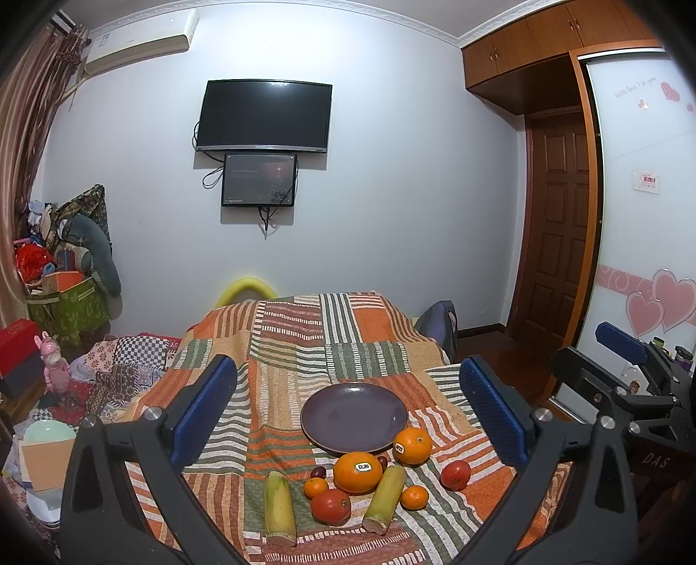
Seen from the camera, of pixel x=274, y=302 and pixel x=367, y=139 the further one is pixel x=367, y=139.
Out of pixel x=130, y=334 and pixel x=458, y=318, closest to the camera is pixel x=130, y=334.
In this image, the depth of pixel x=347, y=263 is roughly 161 cm.
